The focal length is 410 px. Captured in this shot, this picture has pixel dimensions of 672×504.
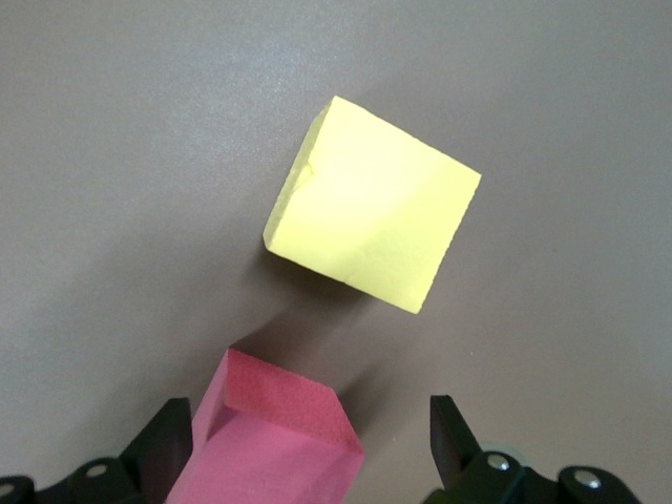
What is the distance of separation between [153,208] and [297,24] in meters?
0.106

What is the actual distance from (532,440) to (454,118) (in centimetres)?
19.6

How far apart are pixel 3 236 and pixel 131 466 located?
0.129m

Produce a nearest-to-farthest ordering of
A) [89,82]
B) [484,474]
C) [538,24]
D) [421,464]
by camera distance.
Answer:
[484,474], [89,82], [538,24], [421,464]

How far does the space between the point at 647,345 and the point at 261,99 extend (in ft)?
0.895

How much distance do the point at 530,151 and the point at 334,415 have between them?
17.0cm

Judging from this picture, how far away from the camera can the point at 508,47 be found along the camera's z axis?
207mm

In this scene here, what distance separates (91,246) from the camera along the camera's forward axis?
17.9 cm

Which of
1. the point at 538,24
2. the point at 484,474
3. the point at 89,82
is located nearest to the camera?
the point at 484,474

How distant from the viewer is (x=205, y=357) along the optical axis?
0.196 metres

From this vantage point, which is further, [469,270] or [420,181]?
[469,270]

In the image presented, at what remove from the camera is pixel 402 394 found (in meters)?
0.222

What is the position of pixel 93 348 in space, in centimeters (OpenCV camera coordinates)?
(-11.2, 4.3, 18.5)

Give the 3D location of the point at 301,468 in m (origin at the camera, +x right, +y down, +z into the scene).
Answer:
(-0.014, 0.082, 0.154)

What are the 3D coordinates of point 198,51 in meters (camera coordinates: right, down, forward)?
(-0.061, -0.089, 0.177)

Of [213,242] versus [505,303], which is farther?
[505,303]

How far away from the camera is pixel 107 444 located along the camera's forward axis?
192 mm

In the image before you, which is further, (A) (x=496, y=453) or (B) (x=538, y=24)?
(B) (x=538, y=24)

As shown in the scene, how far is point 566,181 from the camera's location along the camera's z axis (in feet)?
0.740

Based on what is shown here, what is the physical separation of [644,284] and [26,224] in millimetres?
331

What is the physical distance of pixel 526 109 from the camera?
214 millimetres

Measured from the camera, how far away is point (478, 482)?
0.091 meters

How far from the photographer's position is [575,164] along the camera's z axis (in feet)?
0.739
